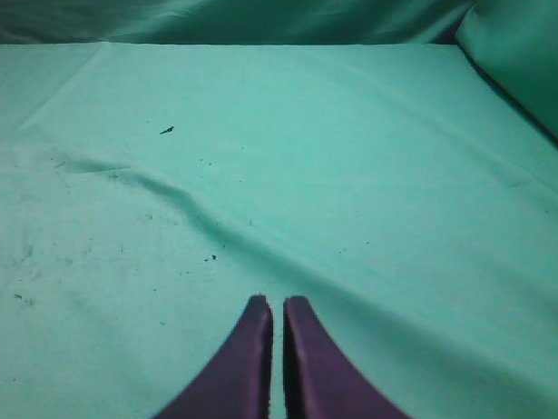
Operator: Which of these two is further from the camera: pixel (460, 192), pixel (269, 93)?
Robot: pixel (269, 93)
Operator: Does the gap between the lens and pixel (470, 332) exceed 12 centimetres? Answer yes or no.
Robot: Yes
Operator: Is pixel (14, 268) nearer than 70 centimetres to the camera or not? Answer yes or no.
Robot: Yes
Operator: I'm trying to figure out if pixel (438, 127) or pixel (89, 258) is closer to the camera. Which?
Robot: pixel (89, 258)
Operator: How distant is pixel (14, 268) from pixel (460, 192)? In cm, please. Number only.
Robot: 33.7
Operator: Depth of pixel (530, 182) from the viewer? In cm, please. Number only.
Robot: 36.9
